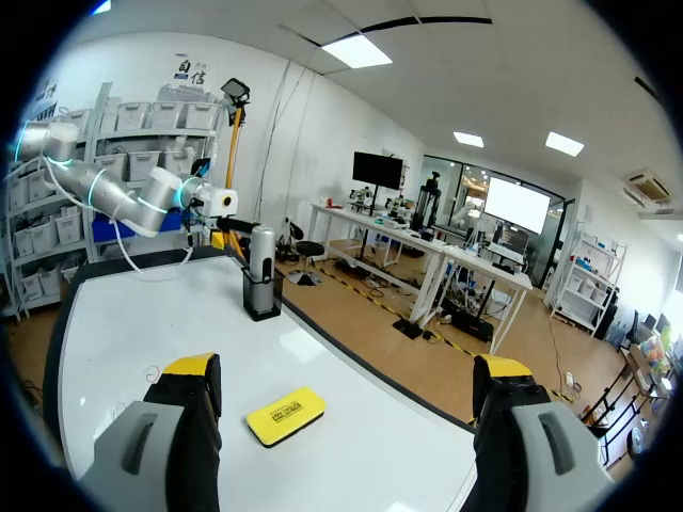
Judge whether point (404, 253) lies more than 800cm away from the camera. no
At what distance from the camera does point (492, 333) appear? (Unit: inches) about 73.3in
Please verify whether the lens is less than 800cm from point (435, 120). yes
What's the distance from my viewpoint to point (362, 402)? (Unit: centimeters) about 30.9cm
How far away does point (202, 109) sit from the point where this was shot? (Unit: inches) about 48.1in
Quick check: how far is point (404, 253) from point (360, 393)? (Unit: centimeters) about 399.0cm
